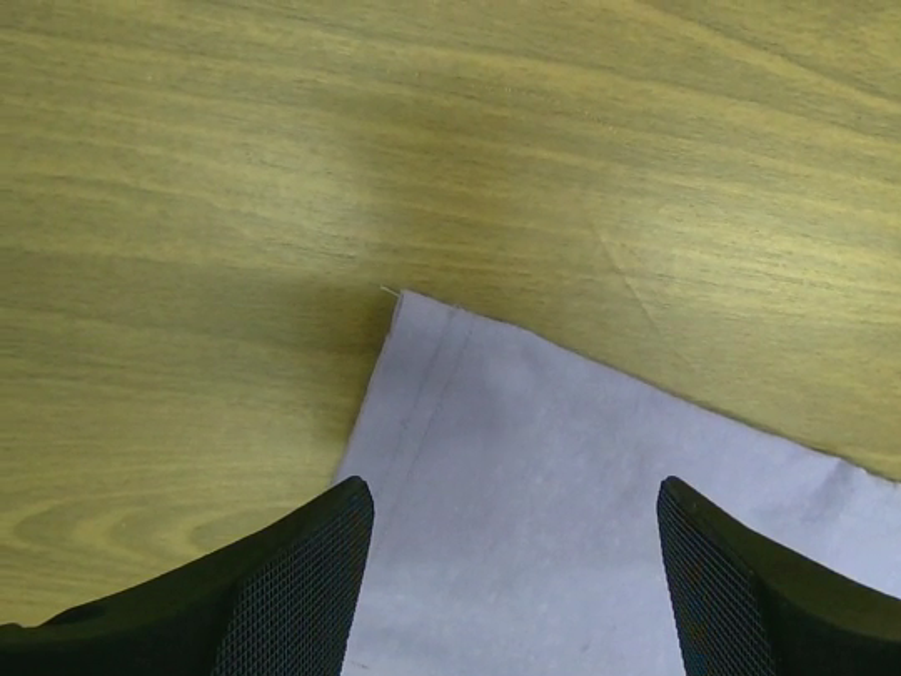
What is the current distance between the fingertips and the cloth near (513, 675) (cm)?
~10 cm

